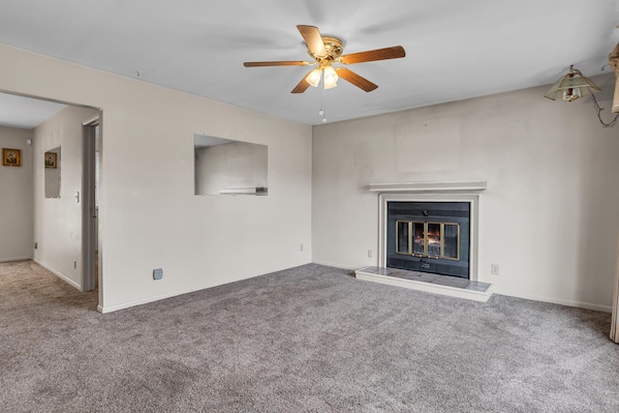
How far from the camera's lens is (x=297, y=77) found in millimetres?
3366

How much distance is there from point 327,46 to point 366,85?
487mm

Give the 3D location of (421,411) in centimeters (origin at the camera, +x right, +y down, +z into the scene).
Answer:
(60, 109, 176)

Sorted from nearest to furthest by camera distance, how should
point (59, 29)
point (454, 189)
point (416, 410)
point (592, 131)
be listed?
point (416, 410), point (59, 29), point (592, 131), point (454, 189)

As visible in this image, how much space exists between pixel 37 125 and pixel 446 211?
6.61 metres

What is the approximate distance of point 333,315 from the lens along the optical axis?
3196mm

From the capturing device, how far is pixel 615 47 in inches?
101

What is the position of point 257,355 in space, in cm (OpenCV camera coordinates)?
(-37, 107, 240)

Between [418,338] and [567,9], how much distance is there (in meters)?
2.52

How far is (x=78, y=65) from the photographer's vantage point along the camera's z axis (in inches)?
123

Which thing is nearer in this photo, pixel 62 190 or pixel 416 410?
pixel 416 410

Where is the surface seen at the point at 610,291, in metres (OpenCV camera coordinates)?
(2.98, 0.84, 3.22)

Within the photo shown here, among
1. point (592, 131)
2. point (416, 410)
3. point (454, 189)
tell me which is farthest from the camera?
point (454, 189)

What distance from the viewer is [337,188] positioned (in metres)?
5.35

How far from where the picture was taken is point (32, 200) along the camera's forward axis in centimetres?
604

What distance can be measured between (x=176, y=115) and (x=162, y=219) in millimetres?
1195

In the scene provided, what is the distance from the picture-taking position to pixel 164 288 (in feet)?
12.4

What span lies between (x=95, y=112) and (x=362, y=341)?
374cm

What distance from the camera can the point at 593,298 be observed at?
3301 millimetres

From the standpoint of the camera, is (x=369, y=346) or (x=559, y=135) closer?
(x=369, y=346)

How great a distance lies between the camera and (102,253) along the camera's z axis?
3.28 metres

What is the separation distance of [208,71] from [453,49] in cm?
224
